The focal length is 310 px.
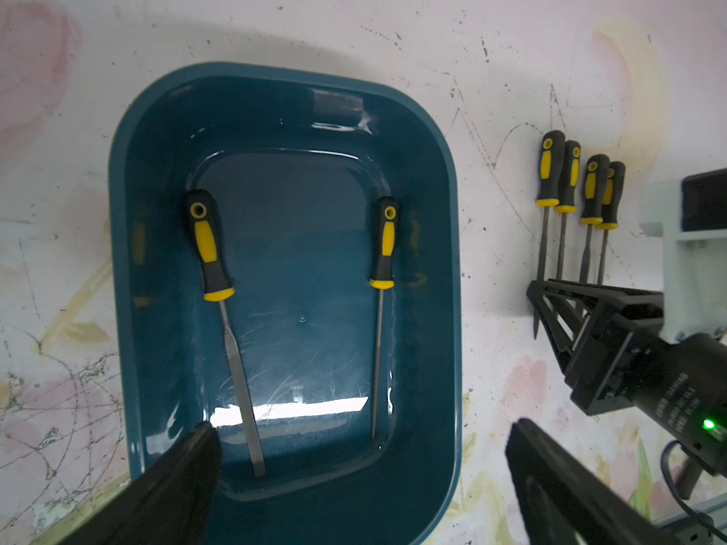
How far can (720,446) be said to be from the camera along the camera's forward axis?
6.17 inches

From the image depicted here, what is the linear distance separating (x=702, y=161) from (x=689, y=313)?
0.332 metres

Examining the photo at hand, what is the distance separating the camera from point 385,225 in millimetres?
214

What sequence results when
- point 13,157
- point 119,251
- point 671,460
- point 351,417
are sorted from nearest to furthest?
point 119,251 < point 13,157 < point 351,417 < point 671,460

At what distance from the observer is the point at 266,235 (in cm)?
20.2

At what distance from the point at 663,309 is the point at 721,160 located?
351 mm

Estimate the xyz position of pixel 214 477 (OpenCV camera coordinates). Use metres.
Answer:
(-0.045, 0.058, 0.093)

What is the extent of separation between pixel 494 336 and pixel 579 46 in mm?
275

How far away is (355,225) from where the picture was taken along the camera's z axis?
0.731 ft

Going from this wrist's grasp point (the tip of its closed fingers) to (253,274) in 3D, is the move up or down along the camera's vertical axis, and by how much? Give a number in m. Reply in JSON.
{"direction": "up", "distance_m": 0.048}

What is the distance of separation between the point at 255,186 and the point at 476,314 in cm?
20.3

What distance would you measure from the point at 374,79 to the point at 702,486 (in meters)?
0.611

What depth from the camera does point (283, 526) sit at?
20.0 centimetres

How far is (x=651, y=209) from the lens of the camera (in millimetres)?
184

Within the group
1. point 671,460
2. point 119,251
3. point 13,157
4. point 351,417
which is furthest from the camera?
point 671,460

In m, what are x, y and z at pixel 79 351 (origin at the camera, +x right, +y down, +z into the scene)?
(-0.162, 0.042, 0.176)

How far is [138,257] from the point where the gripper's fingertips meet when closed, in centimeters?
11.8

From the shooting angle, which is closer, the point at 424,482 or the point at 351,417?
the point at 424,482

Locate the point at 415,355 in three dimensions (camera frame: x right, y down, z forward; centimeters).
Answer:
(3.7, 5.6, 22.1)

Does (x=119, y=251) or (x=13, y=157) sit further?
(x=13, y=157)

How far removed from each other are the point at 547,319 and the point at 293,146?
237mm

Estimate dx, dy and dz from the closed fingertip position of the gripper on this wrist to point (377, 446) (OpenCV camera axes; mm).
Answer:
(11, 78, 143)

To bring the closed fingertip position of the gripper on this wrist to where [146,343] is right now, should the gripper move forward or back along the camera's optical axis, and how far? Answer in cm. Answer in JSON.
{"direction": "forward", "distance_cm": 4.1}

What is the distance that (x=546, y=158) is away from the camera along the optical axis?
0.878 feet

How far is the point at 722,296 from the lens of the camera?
0.571ft

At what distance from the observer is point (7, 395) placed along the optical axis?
0.167m

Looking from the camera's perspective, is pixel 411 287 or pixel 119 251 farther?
pixel 411 287
